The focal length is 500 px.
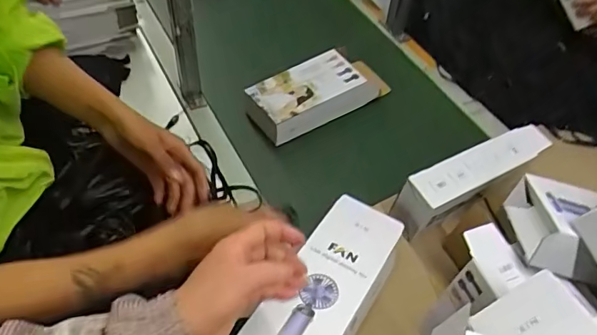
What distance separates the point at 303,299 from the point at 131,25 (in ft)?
1.94

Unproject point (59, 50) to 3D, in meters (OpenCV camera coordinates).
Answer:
(-0.282, -0.138, 0.588)

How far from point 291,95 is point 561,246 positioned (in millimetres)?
459

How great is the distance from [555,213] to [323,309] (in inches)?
10.91

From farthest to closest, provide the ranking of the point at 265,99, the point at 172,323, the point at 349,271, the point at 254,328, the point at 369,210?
the point at 265,99 → the point at 369,210 → the point at 349,271 → the point at 254,328 → the point at 172,323

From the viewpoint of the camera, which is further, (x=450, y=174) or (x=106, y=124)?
(x=450, y=174)

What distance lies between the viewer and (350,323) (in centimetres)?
55.1

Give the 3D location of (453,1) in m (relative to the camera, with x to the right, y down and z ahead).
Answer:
(0.327, -0.349, 1.047)

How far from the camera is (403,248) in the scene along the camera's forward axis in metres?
0.67

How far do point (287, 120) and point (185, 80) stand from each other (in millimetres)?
221

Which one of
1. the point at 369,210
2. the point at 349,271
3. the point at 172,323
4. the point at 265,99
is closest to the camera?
the point at 172,323

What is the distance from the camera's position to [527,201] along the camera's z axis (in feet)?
1.92

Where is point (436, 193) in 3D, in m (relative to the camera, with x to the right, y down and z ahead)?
(0.175, 0.033, 0.630)

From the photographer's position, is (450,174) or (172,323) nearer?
(172,323)

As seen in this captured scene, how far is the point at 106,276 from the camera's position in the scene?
0.45 meters

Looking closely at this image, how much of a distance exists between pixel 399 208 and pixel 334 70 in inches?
12.50

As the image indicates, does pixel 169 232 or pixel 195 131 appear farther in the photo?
pixel 195 131

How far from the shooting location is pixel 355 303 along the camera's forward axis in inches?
22.10

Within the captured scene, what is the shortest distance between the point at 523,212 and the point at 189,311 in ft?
1.34

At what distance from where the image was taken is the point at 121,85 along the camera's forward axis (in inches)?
33.90

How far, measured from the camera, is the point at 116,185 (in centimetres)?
62.1

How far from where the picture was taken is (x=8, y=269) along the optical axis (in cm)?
44.4

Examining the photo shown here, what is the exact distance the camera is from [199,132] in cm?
85.8
